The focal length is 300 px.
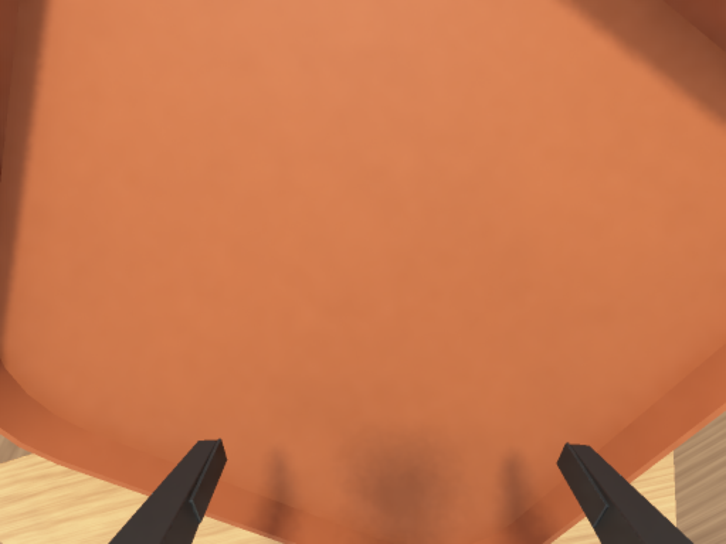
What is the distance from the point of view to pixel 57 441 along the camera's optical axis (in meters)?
0.147

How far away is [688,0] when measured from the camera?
85mm

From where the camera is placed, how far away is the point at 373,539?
0.183 meters

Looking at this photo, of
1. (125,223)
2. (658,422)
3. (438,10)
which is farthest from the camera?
(658,422)

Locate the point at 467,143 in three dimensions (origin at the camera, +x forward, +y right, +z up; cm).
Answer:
(10.4, 3.6, 4.4)

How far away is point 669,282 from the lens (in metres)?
0.120

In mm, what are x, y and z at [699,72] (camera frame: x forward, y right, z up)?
(95, 105, 62)

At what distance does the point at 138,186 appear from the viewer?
0.366 feet

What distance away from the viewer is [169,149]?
10.7 centimetres

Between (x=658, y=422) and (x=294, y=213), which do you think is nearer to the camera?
(x=294, y=213)

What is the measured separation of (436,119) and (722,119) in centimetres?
9.3

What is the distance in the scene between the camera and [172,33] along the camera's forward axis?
0.094m

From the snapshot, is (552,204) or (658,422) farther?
(658,422)

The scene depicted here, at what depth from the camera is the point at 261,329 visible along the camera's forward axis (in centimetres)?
13.2

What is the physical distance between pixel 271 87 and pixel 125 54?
0.153 ft

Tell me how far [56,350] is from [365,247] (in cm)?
15.0

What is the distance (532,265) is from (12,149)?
19.5cm

